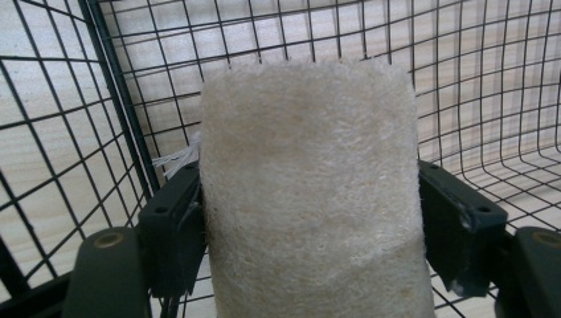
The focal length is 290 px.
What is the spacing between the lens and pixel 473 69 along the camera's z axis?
0.151 m

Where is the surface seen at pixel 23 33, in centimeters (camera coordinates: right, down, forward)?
(-9.6, -4.7, 10.7)

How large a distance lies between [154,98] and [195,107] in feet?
0.057

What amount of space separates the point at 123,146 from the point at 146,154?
0.034 feet

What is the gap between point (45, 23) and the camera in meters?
0.108

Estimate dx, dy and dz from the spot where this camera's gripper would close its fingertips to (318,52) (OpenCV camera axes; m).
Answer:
(0.008, -0.057, 0.019)

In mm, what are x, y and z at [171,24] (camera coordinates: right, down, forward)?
(-45, -55, 117)

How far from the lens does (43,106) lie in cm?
11.5

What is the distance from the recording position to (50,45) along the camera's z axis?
110 mm

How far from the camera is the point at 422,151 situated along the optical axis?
0.159 meters

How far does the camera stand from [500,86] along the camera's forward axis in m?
0.158

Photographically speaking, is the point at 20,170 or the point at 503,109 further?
the point at 503,109

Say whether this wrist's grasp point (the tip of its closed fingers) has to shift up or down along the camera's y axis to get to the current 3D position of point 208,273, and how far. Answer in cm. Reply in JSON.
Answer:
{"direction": "down", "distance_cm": 5.4}

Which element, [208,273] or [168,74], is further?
[208,273]

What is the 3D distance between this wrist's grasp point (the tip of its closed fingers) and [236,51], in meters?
0.063

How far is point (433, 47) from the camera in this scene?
14.3cm

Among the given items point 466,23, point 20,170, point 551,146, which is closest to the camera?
point 20,170

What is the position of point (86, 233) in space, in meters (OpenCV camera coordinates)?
(-0.090, 0.035, 0.133)

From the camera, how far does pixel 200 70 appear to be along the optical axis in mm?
124

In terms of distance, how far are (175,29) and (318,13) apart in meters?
0.062

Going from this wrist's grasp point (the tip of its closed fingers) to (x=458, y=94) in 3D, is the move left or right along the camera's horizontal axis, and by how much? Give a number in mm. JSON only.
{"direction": "right", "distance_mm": 86}

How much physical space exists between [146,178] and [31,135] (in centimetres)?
4.7

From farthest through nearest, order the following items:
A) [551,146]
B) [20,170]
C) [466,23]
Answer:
[551,146]
[466,23]
[20,170]

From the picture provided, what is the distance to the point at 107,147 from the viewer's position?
0.409ft

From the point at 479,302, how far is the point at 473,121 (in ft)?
0.448

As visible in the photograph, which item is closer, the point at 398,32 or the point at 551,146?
the point at 398,32
